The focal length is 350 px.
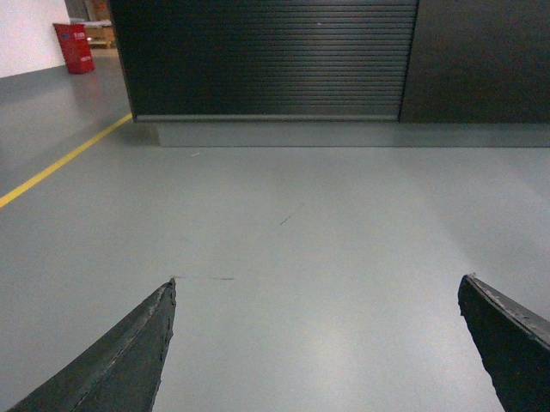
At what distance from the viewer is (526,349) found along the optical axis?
7.3 centimetres

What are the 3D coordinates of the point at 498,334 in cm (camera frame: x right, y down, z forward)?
(5.1, 2.8, 8.0)

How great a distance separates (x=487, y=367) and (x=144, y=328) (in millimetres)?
85

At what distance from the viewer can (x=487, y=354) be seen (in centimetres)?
8.5

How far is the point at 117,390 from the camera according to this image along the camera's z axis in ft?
0.234

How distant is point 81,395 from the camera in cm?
6.3

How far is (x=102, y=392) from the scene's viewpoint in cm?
6.6

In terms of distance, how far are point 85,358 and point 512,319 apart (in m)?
0.094

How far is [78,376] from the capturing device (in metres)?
0.067

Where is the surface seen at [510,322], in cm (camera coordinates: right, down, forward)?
(5.2, 2.5, 7.8)

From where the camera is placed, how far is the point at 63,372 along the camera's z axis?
0.226 feet

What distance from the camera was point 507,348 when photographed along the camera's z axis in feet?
0.255

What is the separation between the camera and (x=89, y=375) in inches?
2.64

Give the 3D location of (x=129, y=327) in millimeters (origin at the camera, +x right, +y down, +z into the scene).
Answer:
(-35, 27, 80)
